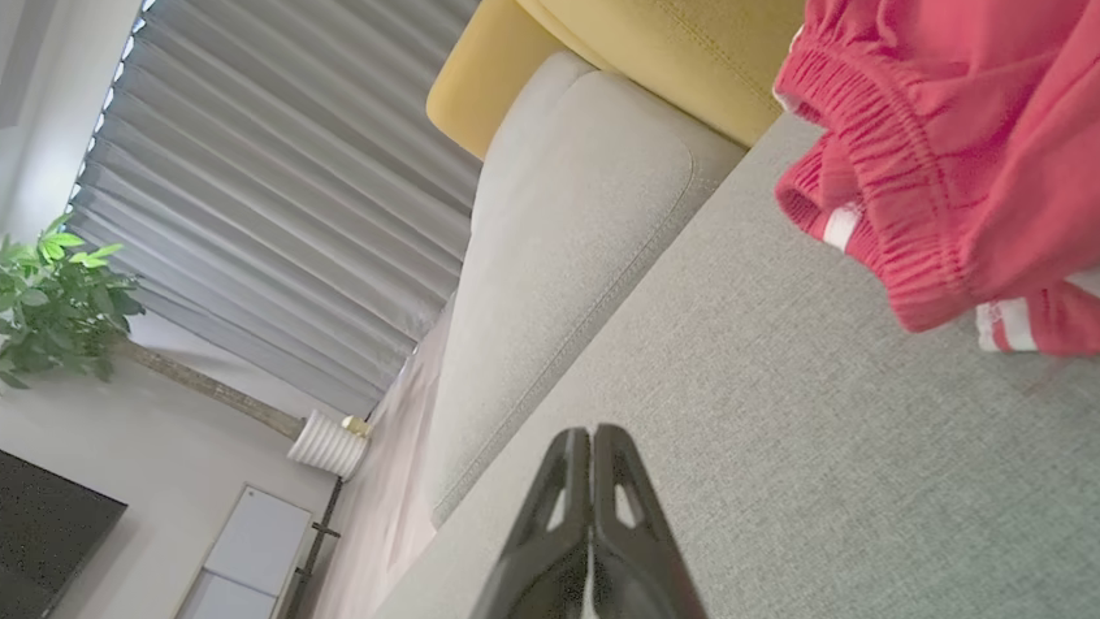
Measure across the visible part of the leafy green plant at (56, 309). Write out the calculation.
Real span ≈ 69.5 cm
Edge pixels: (30, 243), (83, 375)
Apparent span = √((83 − 30)² + (375 − 243)²) = 142 px
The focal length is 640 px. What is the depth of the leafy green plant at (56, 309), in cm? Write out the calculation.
Distance = focal length × real span ÷ apparent span = 640 × 69.5 ÷ 142 = 313.2 cm
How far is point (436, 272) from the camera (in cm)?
399.9
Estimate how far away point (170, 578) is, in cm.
274.7
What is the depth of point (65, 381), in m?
3.132
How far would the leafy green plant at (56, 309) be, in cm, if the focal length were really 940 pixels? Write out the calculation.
Distance = focal length × real span ÷ apparent span = 940 × 69.5 ÷ 142 = 460.1 cm
